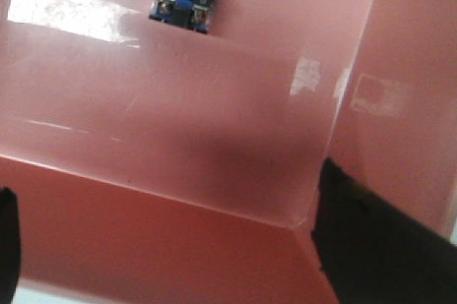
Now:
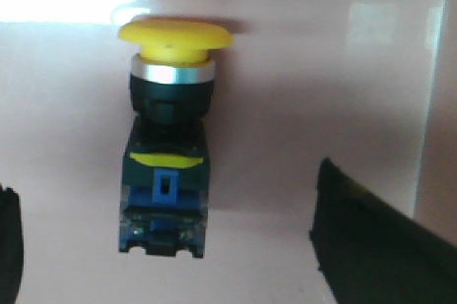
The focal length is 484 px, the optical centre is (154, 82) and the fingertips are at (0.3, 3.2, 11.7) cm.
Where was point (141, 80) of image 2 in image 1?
out of view
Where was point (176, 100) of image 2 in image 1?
out of view
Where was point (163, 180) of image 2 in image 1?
out of view
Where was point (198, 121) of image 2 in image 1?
out of view
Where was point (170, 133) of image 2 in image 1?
out of view
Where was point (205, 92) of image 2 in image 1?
out of view
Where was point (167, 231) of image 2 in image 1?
[184, 13]
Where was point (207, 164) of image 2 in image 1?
out of view
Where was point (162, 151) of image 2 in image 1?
out of view
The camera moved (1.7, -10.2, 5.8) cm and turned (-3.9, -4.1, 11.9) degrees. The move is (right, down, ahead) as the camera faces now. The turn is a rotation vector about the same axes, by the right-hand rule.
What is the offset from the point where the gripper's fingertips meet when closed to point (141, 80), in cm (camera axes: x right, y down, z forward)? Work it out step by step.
Match in image 1: out of view, so can't triangulate
Depth by eye ≈ 15.5 cm
Right of the camera = (x - centre x) * depth / focal length = (141 - 154) * 15.5 / 484 = -0.4 cm
Down from the camera = (y - centre y) * depth / focal length = (80 - 82) * 15.5 / 484 = -0.1 cm
Offset = (right, down, depth) - fingertips = (-0.4, -0.1, 15.5) - (0.3, 3.2, 11.7) = (-0.7, -3.3, 3.8) cm
Would the fingertips close on that exact spot? no
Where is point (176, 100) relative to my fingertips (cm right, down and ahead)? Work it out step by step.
Match in image 1: out of view, so can't triangulate
Depth by eye ≈ 15.3 cm
Right of the camera = (x - centre x) * depth / focal length = (176 - 154) * 15.3 / 484 = 0.7 cm
Down from the camera = (y - centre y) * depth / focal length = (100 - 82) * 15.3 / 484 = 0.6 cm
Offset = (right, down, depth) - fingertips = (0.7, 0.6, 15.3) - (0.3, 3.2, 11.7) = (0.4, -2.6, 3.6) cm
Would the fingertips close on that exact spot? no
